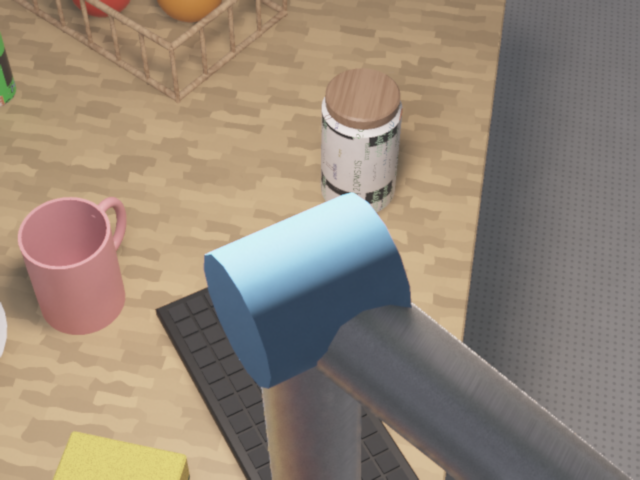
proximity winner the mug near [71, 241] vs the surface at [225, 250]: surface at [225, 250]
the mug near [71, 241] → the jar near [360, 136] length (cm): 29.6
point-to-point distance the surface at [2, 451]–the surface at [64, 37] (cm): 54.0
